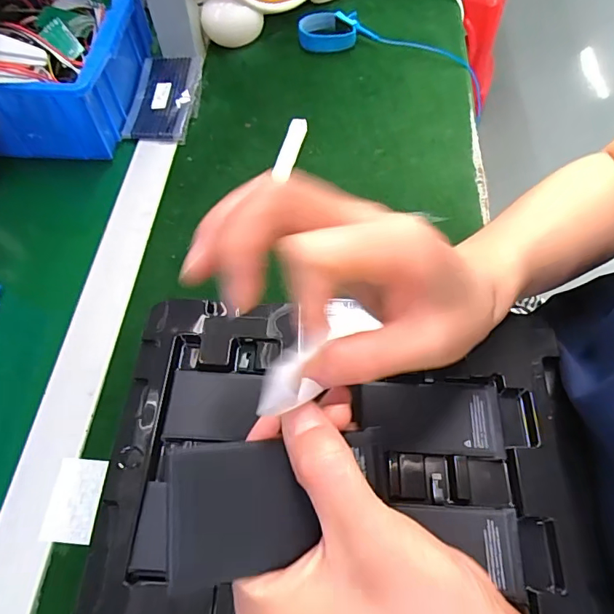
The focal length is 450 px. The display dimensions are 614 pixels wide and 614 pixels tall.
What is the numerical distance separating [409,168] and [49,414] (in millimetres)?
368

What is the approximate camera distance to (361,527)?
0.144 m

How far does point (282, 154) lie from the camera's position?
0.438 metres

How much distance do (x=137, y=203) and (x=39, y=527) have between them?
0.271 m

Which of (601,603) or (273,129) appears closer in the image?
(601,603)

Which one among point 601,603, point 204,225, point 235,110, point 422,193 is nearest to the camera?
point 204,225

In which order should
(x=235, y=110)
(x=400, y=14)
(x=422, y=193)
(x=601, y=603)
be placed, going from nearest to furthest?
(x=601, y=603) < (x=422, y=193) < (x=235, y=110) < (x=400, y=14)

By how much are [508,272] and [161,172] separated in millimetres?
336

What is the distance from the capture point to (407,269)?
0.173 meters

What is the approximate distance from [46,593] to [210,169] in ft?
1.152

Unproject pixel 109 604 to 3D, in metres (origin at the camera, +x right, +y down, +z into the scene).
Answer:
(-0.102, 0.154, 0.234)

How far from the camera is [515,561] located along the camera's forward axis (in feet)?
0.804

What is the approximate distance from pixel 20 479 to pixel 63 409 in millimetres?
50

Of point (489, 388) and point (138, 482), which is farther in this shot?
point (489, 388)

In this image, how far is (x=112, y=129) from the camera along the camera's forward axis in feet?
1.442

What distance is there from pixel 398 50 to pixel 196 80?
0.749ft

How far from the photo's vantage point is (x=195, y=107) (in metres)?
0.477

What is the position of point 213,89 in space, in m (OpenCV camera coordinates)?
(-0.102, -0.236, 0.494)

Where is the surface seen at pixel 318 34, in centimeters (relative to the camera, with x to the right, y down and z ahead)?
(1.3, -31.3, 52.2)

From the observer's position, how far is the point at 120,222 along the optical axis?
16.35 inches

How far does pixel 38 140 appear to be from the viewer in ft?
1.398

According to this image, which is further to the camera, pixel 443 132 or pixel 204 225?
pixel 443 132

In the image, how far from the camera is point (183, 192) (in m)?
0.424
